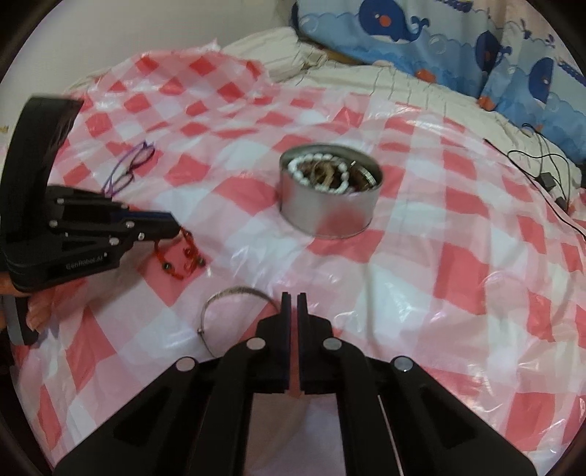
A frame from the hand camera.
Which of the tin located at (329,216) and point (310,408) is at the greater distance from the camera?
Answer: the tin located at (329,216)
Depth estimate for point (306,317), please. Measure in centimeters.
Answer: 10.0 cm
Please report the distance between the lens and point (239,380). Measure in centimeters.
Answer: 5.8 cm
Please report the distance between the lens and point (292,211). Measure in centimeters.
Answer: 20.1 cm
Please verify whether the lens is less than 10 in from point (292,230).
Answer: yes
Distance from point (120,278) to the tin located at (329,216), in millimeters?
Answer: 194 mm
